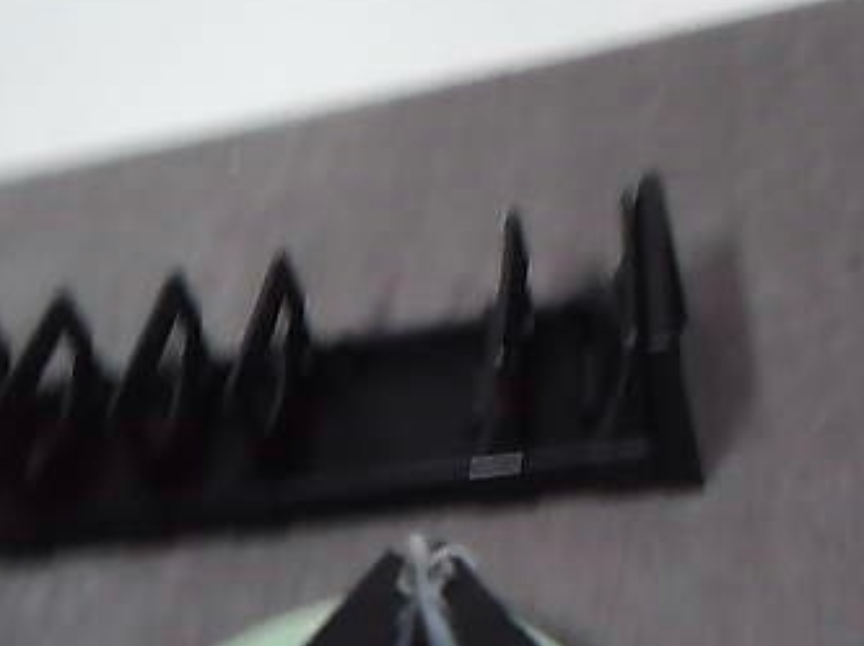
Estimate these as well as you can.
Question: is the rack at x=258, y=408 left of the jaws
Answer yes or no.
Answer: Yes

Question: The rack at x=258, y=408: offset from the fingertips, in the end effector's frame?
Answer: Left: 3.1 inches; down: 5.8 inches; forward: 14.9 inches

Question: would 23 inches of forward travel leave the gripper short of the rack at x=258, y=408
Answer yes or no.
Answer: No

